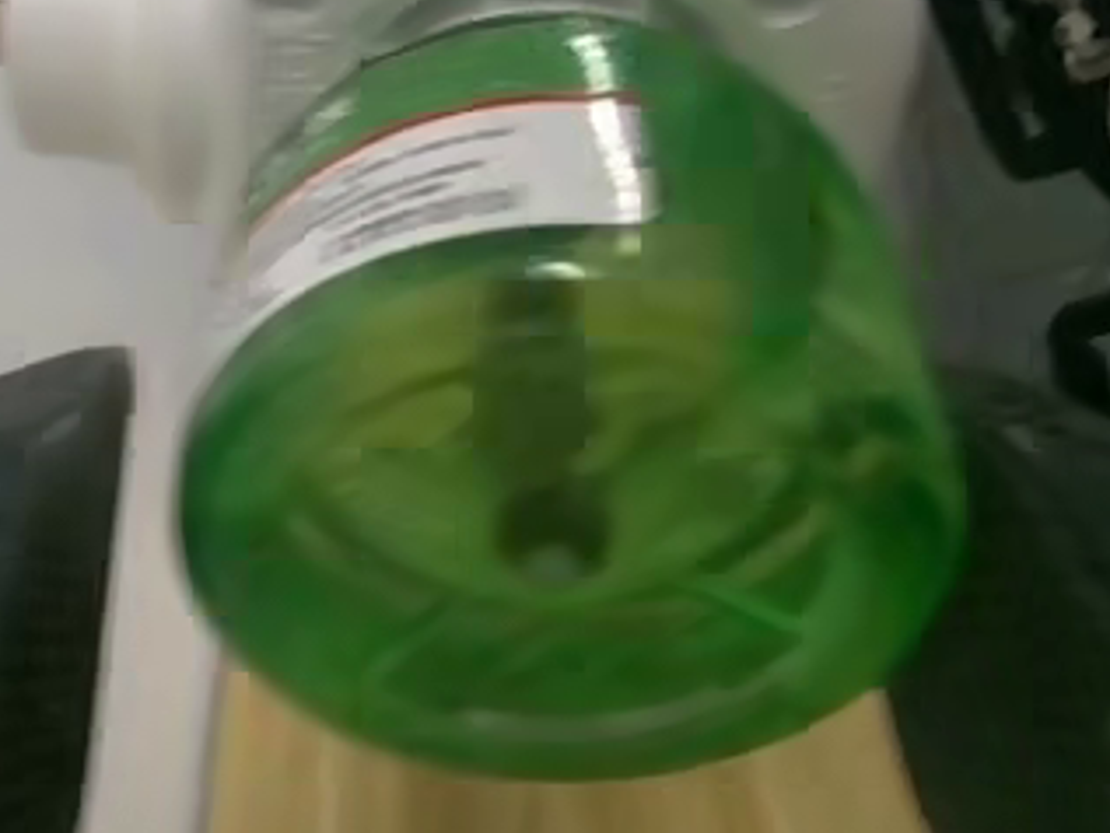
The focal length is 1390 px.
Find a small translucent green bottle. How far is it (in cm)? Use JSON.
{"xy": [576, 474], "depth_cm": 7.5}
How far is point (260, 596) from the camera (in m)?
0.09
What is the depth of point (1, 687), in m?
0.06
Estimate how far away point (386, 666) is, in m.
0.09
